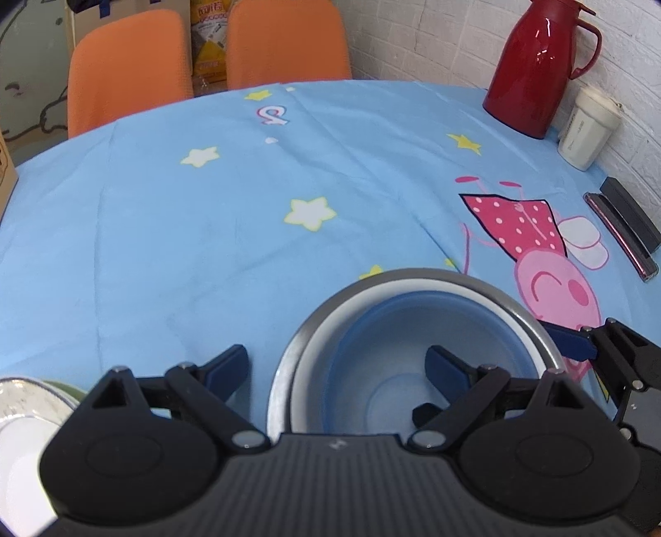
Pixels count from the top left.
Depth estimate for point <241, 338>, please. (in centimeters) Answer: 16.0
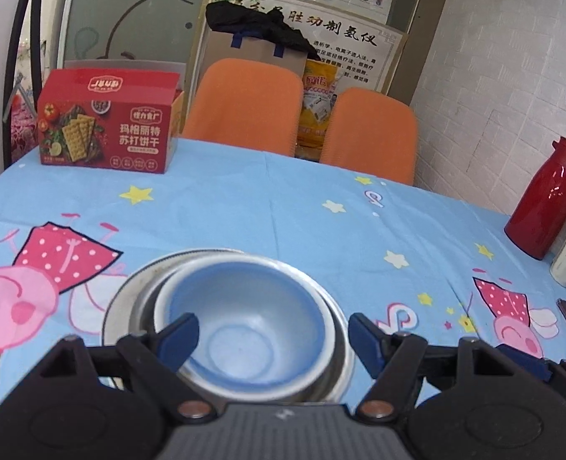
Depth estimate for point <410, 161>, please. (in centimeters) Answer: 108.0
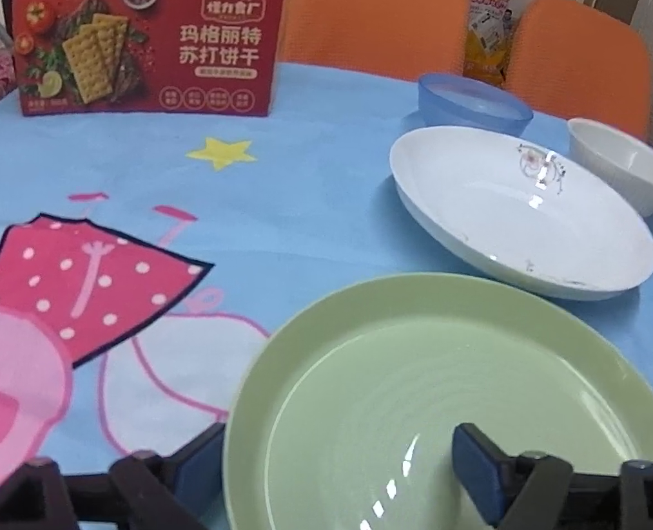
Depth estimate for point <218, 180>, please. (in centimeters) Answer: 28.9
